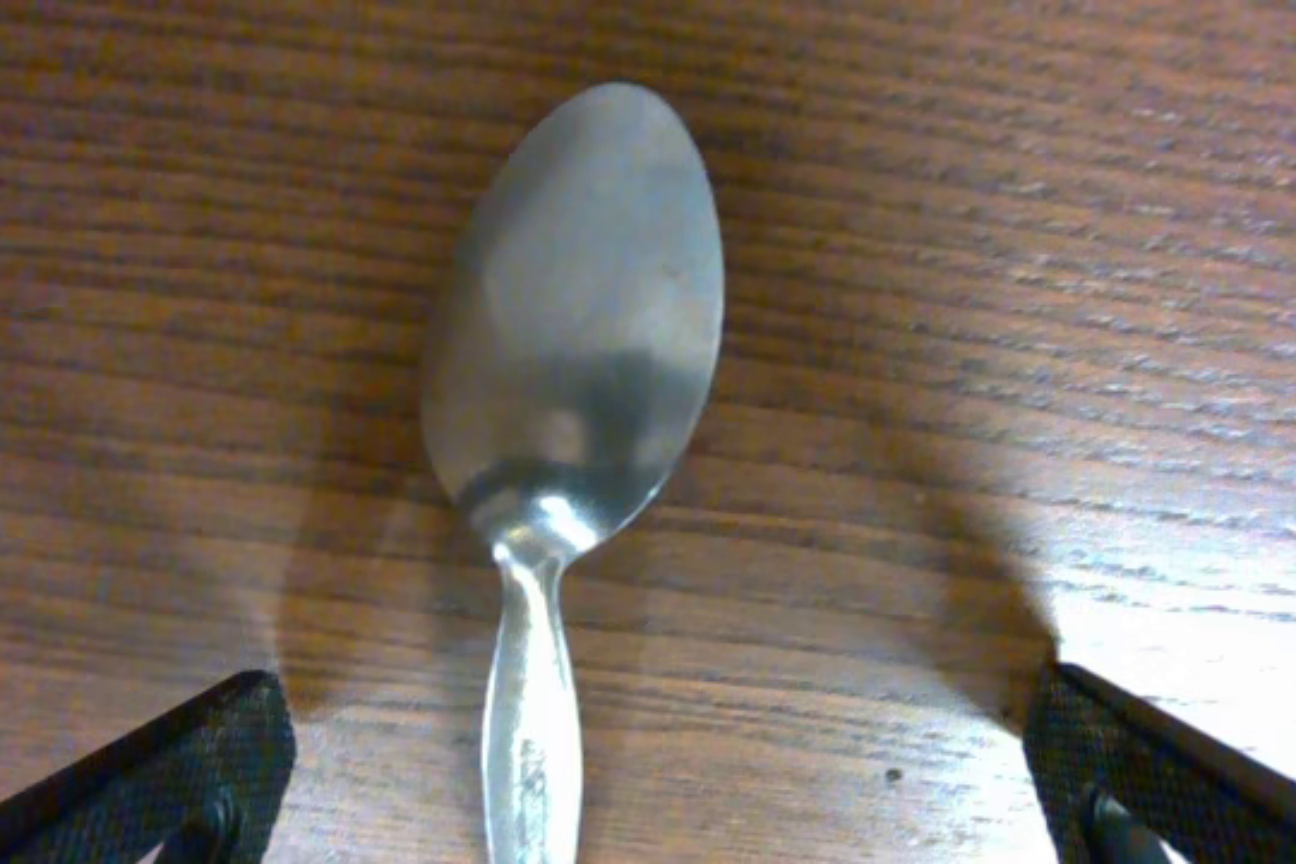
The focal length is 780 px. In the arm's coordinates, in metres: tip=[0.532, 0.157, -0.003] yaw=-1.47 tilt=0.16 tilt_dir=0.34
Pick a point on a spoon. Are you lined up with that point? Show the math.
Spoon: at (574, 334)
Spot straight below the gripper: (658, 694)
Error right in the image ≈ -0.007 m
Error up in the image ≈ 0.048 m
Image right, in the arm's axes = (cos(yaw), sin(yaw)) = (cos(-1.47), sin(-1.47)) = (0.101, -0.995)
Image up, in the arm's axes = (-sin(yaw), cos(yaw)) = (0.995, 0.101)
Move = error right × image right + error up × image up = -0.007 × (0.101, -0.995) + 0.048 × (0.995, 0.101) = (0.047, 0.012) m
Goal = tip + move = (0.532, 0.157) + (0.047, 0.012) = (0.579, 0.169) m
Length of the move = √(0.047² + 0.012²) = 0.049 m
Lined up (within 0.02 m)? 0.049 ≥ 0.02, so no
